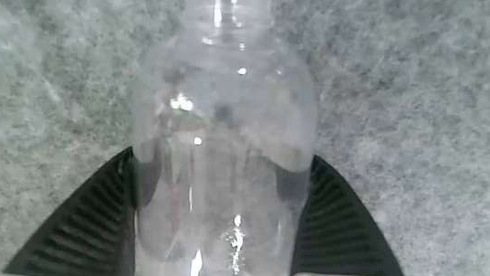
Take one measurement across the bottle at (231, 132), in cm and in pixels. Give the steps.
True size ≈ 5.4 cm
Opposite edges: (133, 132), (314, 132)
Size in pixels = 314 − 133 = 181 px
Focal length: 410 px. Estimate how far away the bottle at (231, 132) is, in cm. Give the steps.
Distance = focal length × true size ÷ size in pixels = 410 × 5.4 ÷ 181 = 12.2 cm
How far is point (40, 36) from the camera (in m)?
0.115
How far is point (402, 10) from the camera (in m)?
0.121
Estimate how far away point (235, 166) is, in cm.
11.5
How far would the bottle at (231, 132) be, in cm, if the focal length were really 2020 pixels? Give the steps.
Distance = focal length × true size ÷ size in pixels = 2020 × 5.4 ÷ 181 = 60.3 cm
